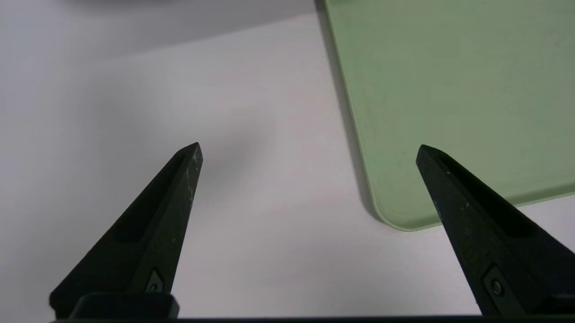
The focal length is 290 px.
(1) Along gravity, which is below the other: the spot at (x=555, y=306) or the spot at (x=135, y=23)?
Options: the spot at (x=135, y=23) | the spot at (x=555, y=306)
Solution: the spot at (x=135, y=23)
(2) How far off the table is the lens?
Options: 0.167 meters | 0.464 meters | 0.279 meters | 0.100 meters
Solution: 0.279 meters
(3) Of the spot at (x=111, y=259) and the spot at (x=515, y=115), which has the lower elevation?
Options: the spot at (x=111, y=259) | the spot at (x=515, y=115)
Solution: the spot at (x=515, y=115)
